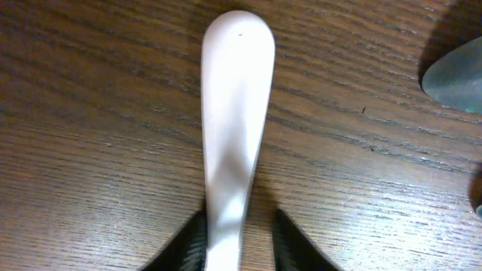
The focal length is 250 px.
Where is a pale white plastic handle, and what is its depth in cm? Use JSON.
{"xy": [238, 42], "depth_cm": 7.0}
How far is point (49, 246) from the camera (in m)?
0.103
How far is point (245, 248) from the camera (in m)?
0.103
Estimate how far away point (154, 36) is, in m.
0.080
